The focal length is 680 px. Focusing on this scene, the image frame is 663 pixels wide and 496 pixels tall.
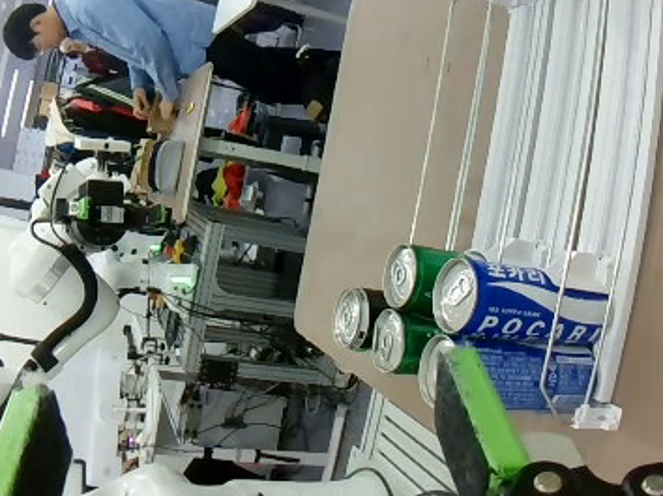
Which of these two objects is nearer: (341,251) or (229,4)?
(341,251)

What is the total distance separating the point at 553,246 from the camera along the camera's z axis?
0.573m

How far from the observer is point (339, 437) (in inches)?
115.49

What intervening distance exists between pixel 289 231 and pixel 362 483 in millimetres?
1948

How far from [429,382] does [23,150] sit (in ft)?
17.946

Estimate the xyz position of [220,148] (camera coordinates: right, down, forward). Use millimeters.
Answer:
(-416, -369, 2515)

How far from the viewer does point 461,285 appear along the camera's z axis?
45.9 centimetres

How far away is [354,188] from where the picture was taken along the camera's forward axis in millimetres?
997

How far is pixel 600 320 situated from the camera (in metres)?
0.494

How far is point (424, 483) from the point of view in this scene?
37.62 inches

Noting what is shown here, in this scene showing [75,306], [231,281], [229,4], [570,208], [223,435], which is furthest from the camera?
[223,435]

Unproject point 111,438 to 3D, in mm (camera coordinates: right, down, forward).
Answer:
(-895, 800, 2651)

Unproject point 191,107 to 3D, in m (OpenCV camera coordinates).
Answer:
(-0.494, -0.495, 2.351)

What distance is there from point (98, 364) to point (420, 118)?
8.086 feet

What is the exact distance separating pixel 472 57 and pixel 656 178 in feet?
1.054

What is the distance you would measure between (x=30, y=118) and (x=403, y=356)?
17.820ft

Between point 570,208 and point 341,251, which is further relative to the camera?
point 341,251

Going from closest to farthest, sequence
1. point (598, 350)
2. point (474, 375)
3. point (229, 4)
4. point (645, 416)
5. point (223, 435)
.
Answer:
point (474, 375) → point (645, 416) → point (598, 350) → point (229, 4) → point (223, 435)

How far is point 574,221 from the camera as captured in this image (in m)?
0.549

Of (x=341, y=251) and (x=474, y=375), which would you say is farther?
(x=341, y=251)

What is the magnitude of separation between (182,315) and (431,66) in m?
1.872

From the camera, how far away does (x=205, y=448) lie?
119.60 inches

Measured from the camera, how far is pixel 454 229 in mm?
727
